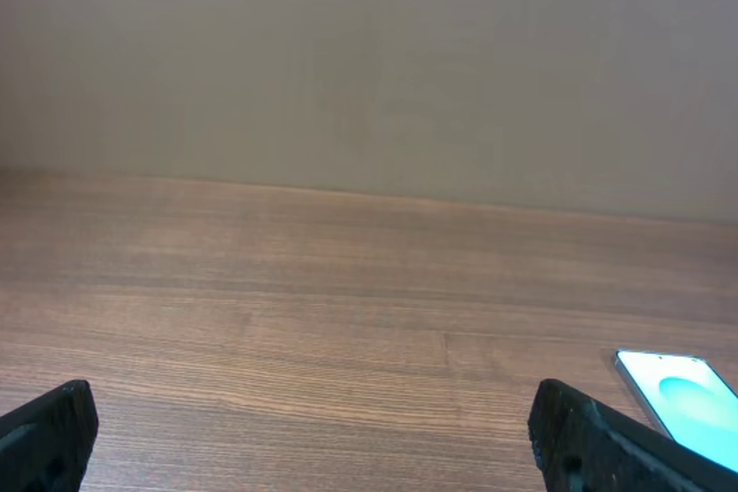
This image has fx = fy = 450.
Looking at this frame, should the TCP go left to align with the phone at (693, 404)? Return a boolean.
False
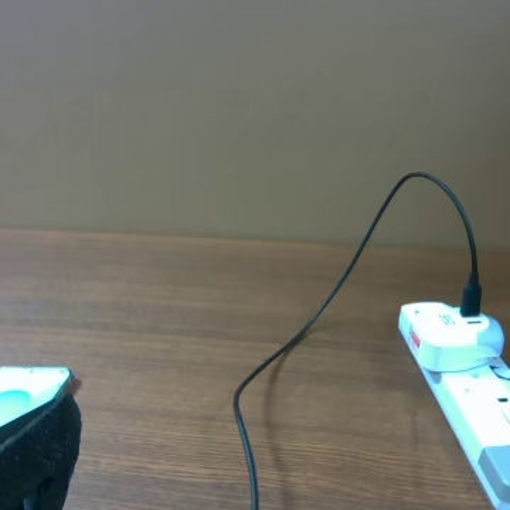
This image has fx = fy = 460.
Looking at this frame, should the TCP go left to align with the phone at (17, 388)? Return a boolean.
True
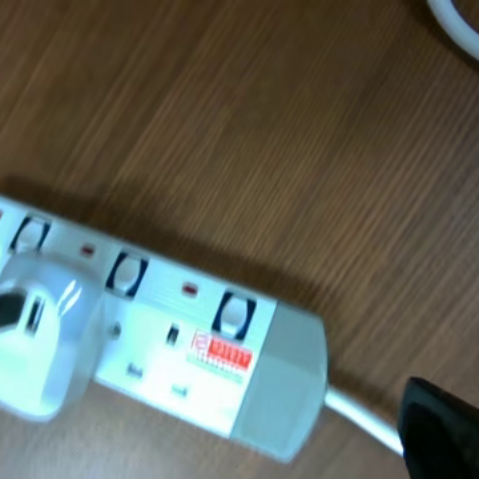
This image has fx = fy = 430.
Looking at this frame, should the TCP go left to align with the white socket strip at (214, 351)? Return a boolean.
False
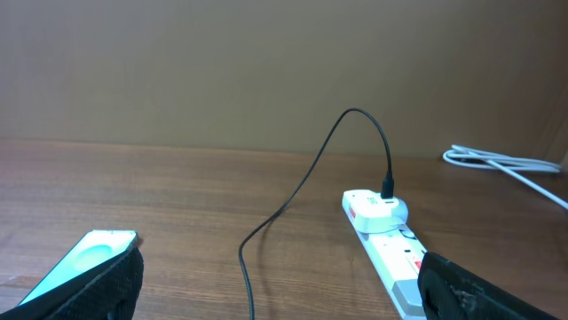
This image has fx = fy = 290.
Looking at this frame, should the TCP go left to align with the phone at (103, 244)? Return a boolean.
True
